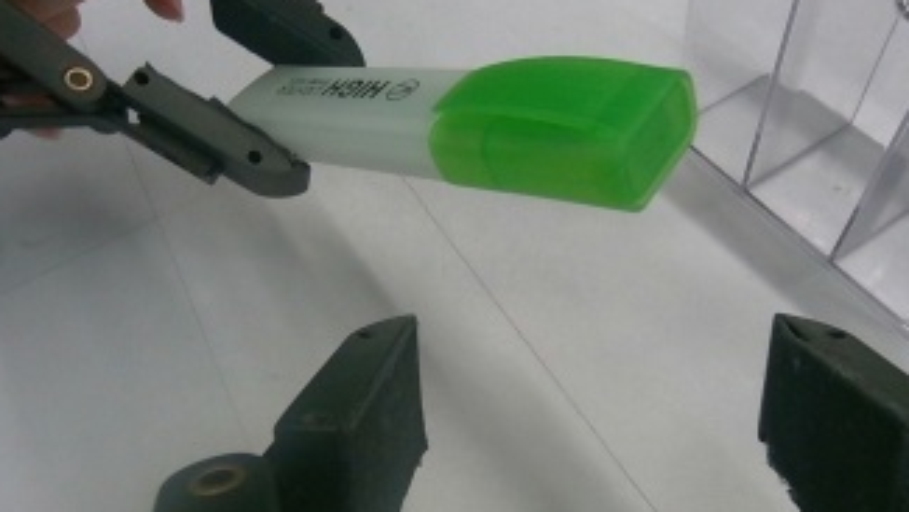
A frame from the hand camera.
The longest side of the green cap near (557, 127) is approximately 4.4 cm.
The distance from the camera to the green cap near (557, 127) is 9.2 cm.
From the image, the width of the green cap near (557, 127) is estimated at 2.3 cm.
